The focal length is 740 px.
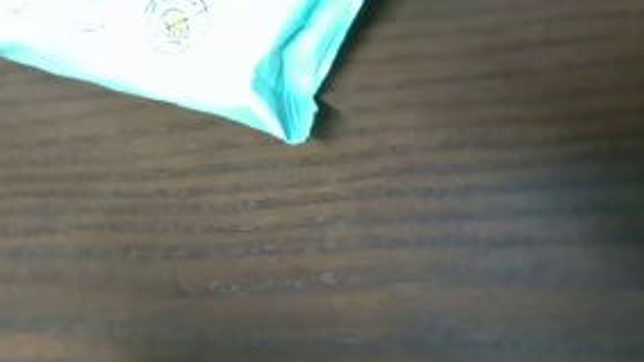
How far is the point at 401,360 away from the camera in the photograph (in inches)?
4.93

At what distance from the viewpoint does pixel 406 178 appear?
141mm

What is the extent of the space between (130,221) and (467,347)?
0.231ft

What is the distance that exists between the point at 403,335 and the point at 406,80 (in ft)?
0.174

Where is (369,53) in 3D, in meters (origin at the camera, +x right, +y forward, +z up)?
(0.010, 0.156, 0.026)

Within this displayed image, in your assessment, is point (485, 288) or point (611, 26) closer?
point (485, 288)

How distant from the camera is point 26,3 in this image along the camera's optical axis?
0.492ft

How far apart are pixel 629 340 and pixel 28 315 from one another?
0.111m

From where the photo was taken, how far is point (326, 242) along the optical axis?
13.8cm

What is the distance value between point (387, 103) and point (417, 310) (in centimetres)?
4.4

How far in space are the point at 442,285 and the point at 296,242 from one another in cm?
2.8

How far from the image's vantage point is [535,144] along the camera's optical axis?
0.140 meters

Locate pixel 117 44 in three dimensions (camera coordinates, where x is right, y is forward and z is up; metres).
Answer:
(-0.039, 0.143, 0.026)

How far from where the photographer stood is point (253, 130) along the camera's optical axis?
15.3 centimetres

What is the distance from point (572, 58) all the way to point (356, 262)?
5.9cm

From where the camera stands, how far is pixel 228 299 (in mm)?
136

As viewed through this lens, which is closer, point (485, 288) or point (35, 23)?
point (485, 288)

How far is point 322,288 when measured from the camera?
134 millimetres

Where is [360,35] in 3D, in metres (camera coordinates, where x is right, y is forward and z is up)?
(0.008, 0.159, 0.030)

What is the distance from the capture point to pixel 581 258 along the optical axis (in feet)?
0.420
